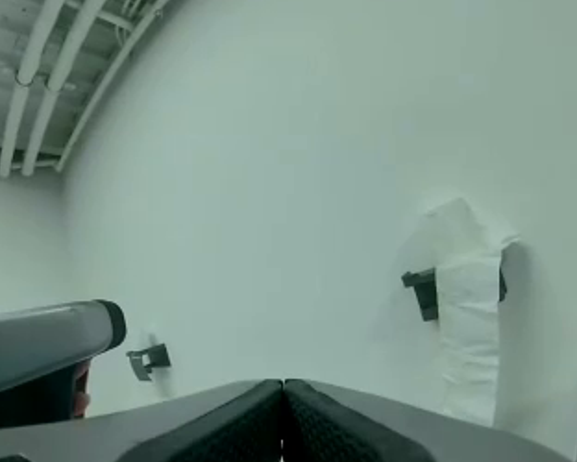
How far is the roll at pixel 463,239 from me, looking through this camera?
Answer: I'd estimate 0.447m.
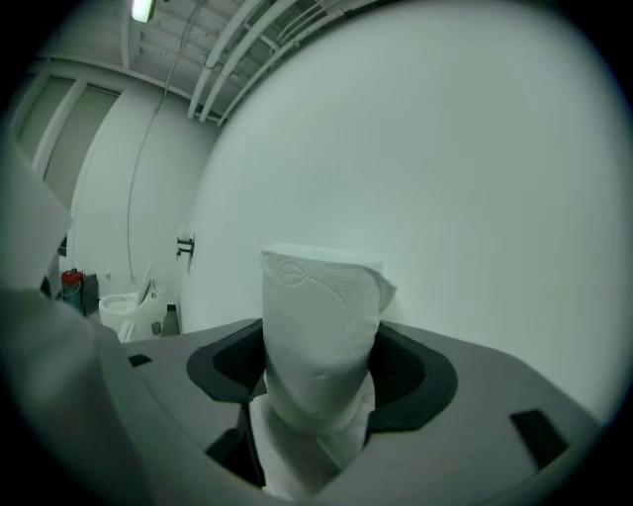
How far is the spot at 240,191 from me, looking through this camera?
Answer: I'd estimate 0.363m.
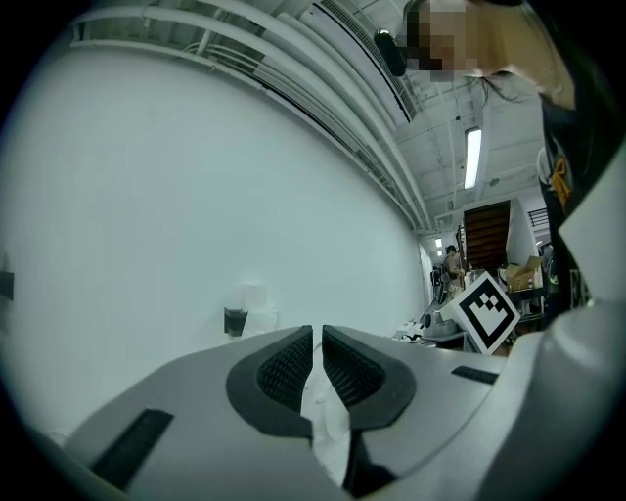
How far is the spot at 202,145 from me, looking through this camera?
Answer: I'd estimate 0.490m.
